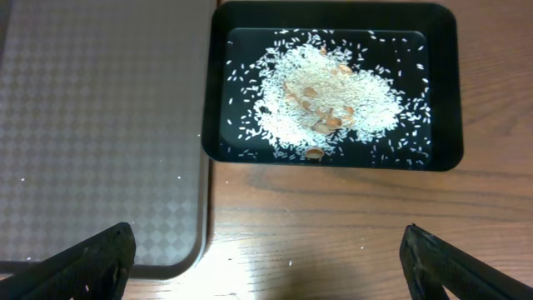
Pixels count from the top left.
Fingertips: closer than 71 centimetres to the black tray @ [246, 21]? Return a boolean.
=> True
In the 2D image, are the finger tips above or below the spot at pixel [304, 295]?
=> The finger tips appear above the spot at pixel [304, 295] in the 2D image.
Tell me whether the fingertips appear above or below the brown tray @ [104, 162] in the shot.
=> In the shot, the fingertips are below the brown tray @ [104, 162].
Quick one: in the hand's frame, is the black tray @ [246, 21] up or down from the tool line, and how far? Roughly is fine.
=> Go 0.08 metres up.
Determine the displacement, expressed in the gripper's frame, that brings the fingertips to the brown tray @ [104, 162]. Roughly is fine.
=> You'd move 0.20 metres left, 0.08 metres down and 0.22 metres forward.
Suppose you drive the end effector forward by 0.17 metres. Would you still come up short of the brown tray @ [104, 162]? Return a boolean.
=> True
